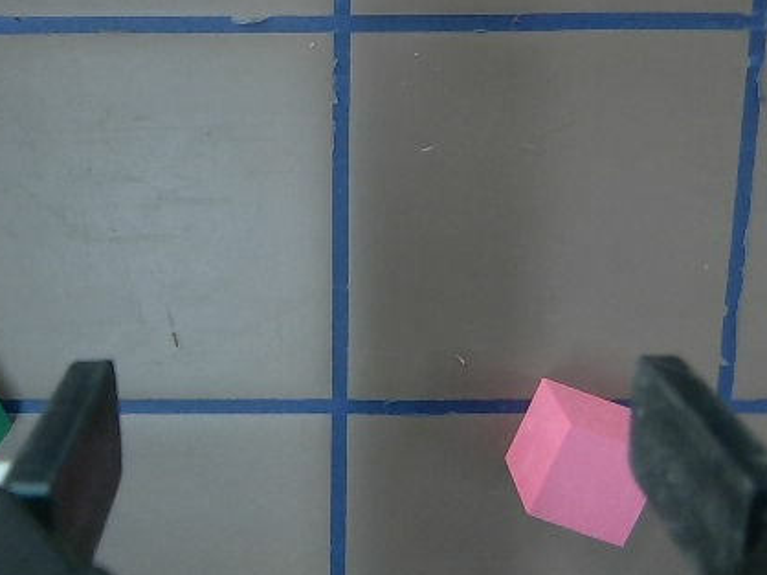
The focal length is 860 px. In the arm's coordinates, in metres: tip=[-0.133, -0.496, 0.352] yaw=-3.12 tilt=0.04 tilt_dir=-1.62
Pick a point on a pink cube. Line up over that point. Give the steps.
Pink cube: at (567, 450)
Where the gripper would land: (343, 137)
Gap right in the picture ≈ 0.120 m
Gap up in the picture ≈ -0.167 m
Picture right, in the arm's axes = (cos(yaw), sin(yaw)) = (cos(-3.12), sin(-3.12)) = (-1.000, -0.022)
Picture up, in the arm's axes = (-sin(yaw), cos(yaw)) = (0.022, -1.000)
Move = gap right × picture right + gap up × picture up = 0.120 × (-1.000, -0.022) + (-0.167) × (0.022, -1.000) = (-0.124, 0.164) m
New position = tip + move = (-0.133, -0.496) + (-0.124, 0.164) = (-0.257, -0.332) m
Distance to move = √((-0.124)² + 0.164²) = 0.206 m
Lined up before the move (within 0.02 m)? 0.206 ≥ 0.02, so no
